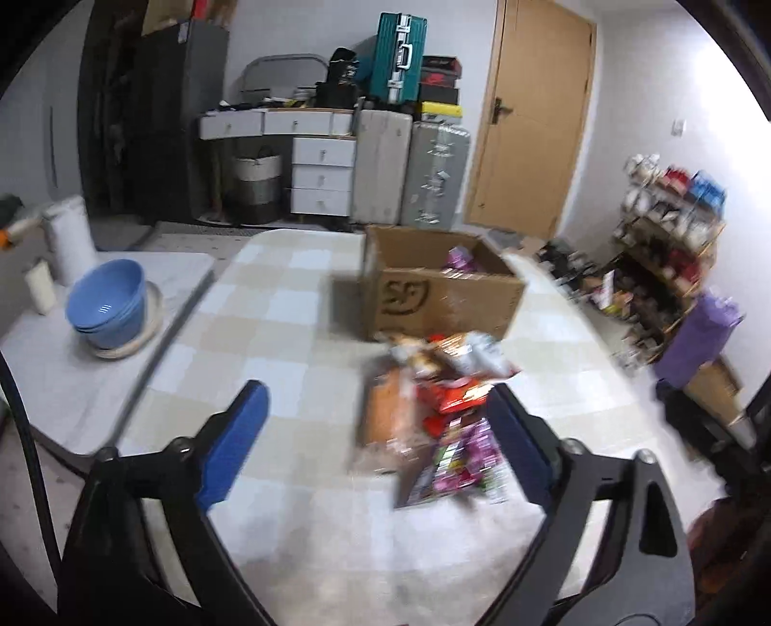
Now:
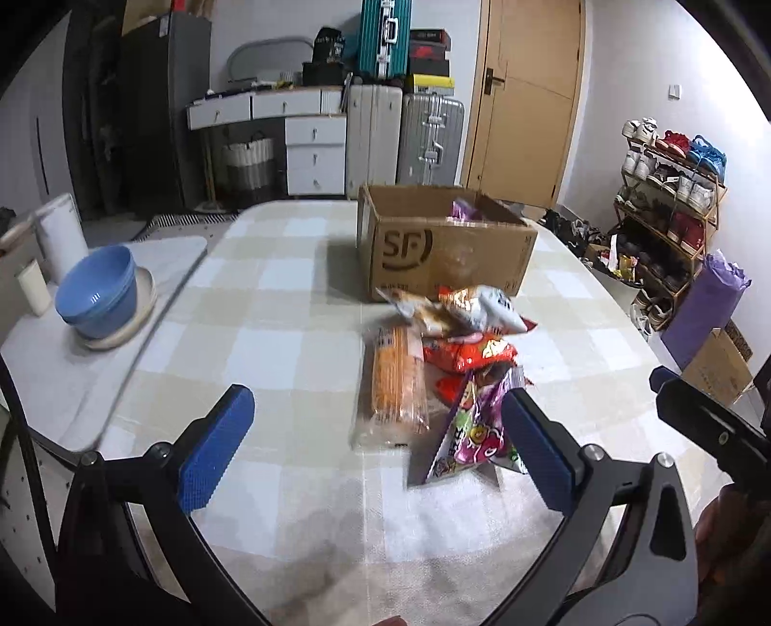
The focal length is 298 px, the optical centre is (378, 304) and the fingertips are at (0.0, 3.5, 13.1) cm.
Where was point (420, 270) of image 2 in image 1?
[417, 316]
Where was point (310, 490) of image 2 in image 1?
[306, 507]
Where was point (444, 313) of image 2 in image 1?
[434, 358]
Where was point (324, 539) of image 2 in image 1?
[316, 549]
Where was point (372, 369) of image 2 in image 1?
[367, 405]
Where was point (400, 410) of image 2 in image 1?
[390, 442]
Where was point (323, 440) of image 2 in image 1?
[319, 464]
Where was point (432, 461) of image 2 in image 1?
[415, 487]
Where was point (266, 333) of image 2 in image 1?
[271, 363]
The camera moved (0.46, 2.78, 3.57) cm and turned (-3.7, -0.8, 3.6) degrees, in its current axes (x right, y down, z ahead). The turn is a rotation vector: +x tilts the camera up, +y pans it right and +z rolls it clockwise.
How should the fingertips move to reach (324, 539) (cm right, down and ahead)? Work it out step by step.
Same point in image 1: (316, 549)
Lens distortion: too large to triangulate
Depth by eye ≈ 17.1 cm
Right of the camera ≈ -4.1 cm
Down from the camera ≈ 17.9 cm
Offset = (right, down, depth) - fingertips = (-4.1, 17.9, 17.1) - (0.0, 3.5, 13.1) = (-4.1, 14.4, 4.0) cm
Between the fingers? no
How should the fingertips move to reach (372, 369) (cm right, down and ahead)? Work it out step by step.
Same point in image 1: (367, 405)
Lens distortion: too large to triangulate
Depth by eye ≈ 31.1 cm
Right of the camera ≈ -0.5 cm
Down from the camera ≈ 6.9 cm
Offset = (right, down, depth) - fingertips = (-0.5, 6.9, 31.1) - (0.0, 3.5, 13.1) = (-0.5, 3.4, 18.0) cm
Between the fingers? no
